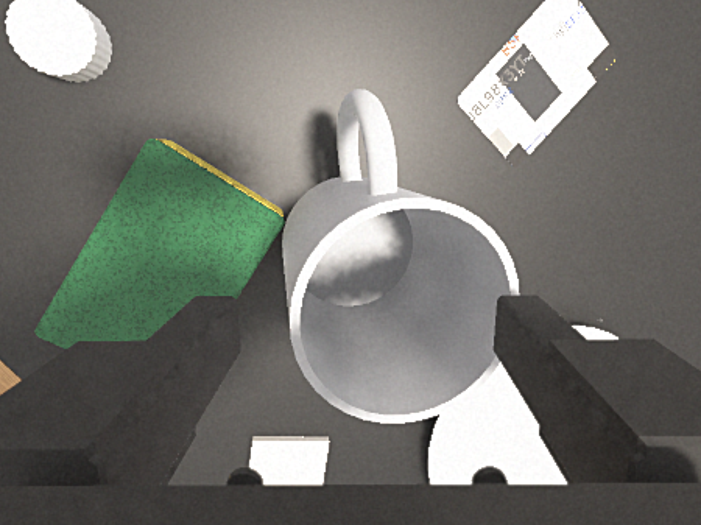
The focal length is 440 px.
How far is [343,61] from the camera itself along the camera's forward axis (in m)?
0.226

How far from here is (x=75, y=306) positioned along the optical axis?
7.98 inches

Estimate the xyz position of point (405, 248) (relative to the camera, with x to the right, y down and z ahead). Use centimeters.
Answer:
(3.2, -0.8, 25.2)

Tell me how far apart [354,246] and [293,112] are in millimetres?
77

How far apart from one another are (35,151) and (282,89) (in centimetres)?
11.9

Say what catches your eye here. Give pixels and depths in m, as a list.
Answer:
- mug [390,284]: 0.256 m
- card [538,75]: 0.243 m
- tile [290,458]: 0.272 m
- cap [58,36]: 0.188 m
- sponge [161,250]: 0.203 m

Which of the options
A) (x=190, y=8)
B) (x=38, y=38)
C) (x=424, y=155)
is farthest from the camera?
(x=424, y=155)

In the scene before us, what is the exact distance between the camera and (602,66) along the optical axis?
24.8 centimetres

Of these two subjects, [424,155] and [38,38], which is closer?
[38,38]

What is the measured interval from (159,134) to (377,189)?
5.19 inches

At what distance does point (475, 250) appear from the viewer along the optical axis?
16.2 cm

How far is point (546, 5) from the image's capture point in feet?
0.769

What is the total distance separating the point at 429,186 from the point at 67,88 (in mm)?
183

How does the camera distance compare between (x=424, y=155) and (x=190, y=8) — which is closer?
(x=190, y=8)

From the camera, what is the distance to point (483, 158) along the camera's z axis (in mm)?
251

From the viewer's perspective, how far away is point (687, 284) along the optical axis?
29.7cm

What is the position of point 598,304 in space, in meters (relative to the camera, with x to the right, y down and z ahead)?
(0.166, 0.028, 0.288)

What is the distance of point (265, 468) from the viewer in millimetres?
270
